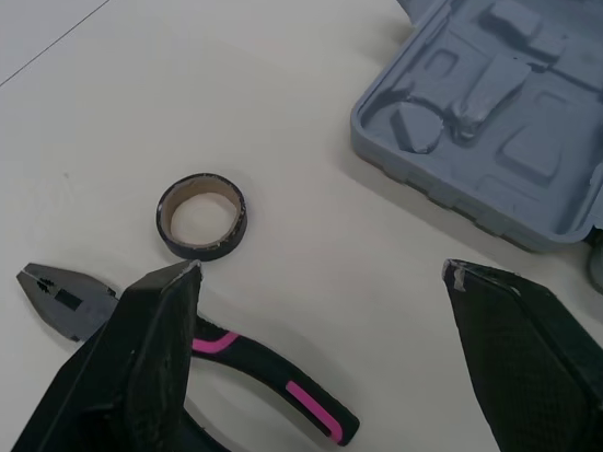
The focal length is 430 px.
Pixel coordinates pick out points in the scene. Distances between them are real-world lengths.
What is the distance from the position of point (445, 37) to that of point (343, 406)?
8.32 inches

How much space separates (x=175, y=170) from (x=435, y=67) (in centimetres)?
15.4

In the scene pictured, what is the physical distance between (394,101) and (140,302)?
0.189 m

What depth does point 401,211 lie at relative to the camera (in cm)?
21.3

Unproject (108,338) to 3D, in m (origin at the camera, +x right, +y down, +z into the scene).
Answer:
(-0.030, 0.017, 0.065)

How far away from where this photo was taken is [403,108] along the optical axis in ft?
0.738

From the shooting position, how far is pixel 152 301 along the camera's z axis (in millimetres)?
72

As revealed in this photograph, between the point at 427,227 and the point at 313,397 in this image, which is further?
the point at 427,227

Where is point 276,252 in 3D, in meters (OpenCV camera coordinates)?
(-0.012, 0.013, 0.203)

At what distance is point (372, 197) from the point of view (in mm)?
216

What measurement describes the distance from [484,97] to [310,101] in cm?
9.1

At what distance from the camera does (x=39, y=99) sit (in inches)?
9.52

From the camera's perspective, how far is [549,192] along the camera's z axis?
0.700 ft

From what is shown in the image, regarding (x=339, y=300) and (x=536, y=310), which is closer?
(x=536, y=310)

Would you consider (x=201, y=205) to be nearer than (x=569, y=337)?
No

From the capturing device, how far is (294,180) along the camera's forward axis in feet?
0.720

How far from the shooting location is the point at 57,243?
20.2 centimetres
